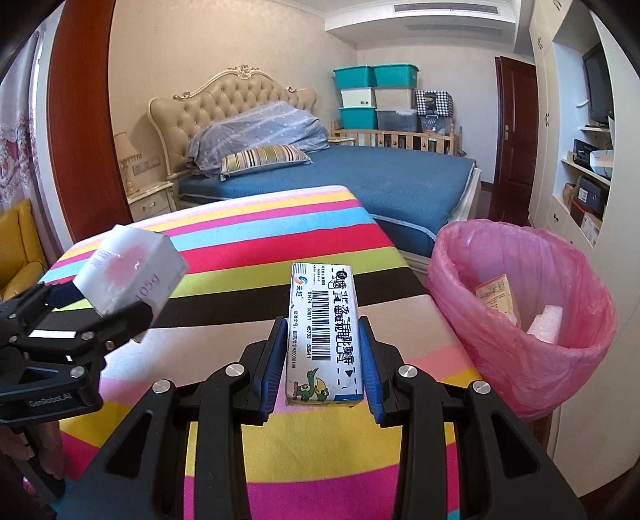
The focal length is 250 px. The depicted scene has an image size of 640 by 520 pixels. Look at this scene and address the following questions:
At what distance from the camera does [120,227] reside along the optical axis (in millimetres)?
145

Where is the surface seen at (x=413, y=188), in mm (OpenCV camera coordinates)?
(360, -299, 892)

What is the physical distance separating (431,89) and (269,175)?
3317 mm

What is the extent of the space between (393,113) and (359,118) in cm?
53.4

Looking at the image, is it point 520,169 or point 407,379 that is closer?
point 407,379

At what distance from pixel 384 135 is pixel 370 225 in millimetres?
3169

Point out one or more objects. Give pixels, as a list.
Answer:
- bin [560,360]

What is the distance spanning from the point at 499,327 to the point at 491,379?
0.040 metres

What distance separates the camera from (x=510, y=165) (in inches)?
98.71

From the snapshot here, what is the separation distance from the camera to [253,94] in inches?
77.96

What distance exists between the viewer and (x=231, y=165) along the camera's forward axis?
130.9 centimetres

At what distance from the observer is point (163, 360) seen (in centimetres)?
15.7

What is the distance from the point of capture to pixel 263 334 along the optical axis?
18.2 centimetres

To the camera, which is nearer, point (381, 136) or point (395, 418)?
point (395, 418)

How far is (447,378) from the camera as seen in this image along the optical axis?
5.34 inches

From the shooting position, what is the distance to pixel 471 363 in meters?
0.141

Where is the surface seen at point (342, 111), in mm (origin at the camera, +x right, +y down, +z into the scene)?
(298, -2227, 3087)

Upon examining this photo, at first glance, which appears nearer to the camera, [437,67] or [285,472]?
[285,472]
